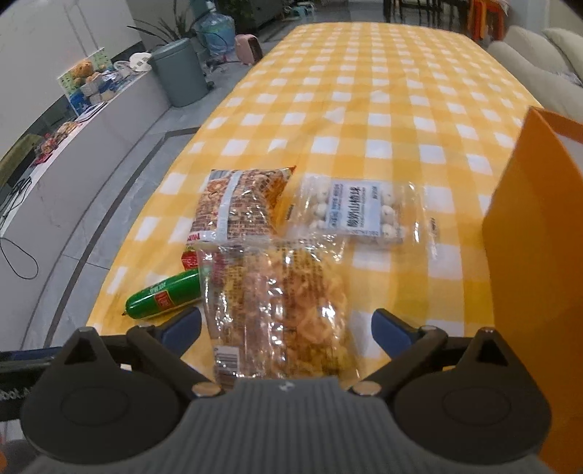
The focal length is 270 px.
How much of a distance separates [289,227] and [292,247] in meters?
0.04

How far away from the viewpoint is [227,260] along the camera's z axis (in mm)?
172

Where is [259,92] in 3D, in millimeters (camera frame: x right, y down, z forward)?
(-46, -244, 385)

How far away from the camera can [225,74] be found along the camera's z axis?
159.6 cm

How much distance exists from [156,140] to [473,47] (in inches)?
55.50

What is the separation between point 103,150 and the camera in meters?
1.07

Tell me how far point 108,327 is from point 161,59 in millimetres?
1547

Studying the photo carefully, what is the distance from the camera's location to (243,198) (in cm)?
19.7

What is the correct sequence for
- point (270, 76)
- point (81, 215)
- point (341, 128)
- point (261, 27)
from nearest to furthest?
point (341, 128)
point (270, 76)
point (81, 215)
point (261, 27)

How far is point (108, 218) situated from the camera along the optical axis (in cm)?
95.1

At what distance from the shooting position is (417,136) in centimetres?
26.1

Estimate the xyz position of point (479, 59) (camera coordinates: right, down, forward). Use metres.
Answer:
(0.451, -0.440, 0.408)

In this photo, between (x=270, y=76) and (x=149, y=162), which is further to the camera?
(x=149, y=162)

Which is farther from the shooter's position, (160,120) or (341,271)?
(160,120)

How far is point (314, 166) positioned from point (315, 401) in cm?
23.6

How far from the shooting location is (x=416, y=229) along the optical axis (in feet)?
0.65

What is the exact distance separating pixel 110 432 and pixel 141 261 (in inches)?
8.81

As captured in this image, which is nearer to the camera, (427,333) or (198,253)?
(427,333)

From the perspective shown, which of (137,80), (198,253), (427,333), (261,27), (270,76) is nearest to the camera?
(427,333)

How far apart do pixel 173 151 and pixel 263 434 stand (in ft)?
4.18

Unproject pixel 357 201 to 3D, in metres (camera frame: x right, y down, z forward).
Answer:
(0.052, -0.034, 0.201)

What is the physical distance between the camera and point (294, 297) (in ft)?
0.49

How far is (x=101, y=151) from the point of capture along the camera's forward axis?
1062 mm
